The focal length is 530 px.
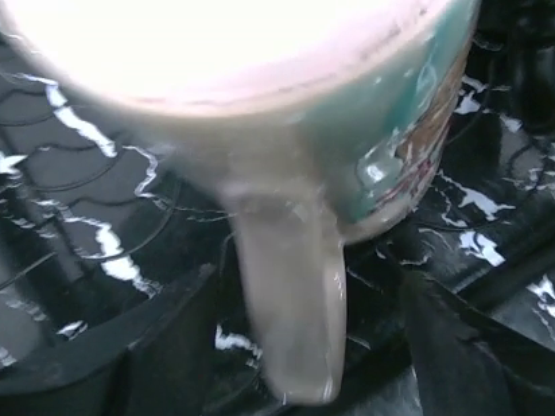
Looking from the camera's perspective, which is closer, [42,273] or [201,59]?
[201,59]

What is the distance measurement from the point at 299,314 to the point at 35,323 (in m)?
0.171

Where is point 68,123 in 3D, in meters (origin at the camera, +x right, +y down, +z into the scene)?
(-0.098, -0.040, 0.254)

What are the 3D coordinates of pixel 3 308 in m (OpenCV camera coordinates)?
(-0.125, 0.046, 0.249)

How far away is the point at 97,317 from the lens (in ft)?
0.789

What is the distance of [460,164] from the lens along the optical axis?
22.1 cm

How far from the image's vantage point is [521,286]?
0.211 metres

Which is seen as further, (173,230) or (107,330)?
(173,230)

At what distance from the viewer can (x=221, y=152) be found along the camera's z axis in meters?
0.080

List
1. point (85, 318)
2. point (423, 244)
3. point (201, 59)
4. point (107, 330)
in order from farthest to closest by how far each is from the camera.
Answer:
1. point (85, 318)
2. point (423, 244)
3. point (107, 330)
4. point (201, 59)

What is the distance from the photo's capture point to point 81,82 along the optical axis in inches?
2.81

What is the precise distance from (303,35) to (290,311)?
0.071 m

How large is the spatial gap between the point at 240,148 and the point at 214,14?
1.9cm

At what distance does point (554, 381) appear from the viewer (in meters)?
0.071

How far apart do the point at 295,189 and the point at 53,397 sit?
0.169ft

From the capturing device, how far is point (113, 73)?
70 millimetres

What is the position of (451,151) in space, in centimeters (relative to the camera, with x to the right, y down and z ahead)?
(7.5, -2.4, 22.2)

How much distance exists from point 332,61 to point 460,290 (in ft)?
0.564

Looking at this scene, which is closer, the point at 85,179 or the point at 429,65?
the point at 429,65

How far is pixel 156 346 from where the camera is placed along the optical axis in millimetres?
100

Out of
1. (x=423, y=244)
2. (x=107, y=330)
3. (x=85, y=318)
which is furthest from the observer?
(x=85, y=318)

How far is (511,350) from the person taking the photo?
8.6cm
